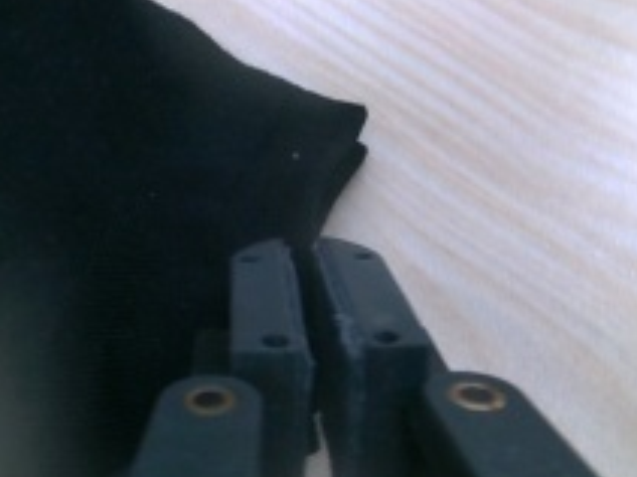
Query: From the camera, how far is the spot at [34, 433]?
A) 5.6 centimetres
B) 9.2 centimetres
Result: B)
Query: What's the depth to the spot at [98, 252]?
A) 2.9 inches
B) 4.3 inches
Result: B)
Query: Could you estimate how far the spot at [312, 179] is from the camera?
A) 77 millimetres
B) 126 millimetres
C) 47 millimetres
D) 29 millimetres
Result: B)
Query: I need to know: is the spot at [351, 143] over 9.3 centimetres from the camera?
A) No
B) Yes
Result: B)
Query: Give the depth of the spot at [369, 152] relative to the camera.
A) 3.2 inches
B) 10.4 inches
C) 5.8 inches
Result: C)
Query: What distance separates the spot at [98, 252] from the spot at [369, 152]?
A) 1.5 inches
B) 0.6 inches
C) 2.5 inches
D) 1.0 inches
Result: C)
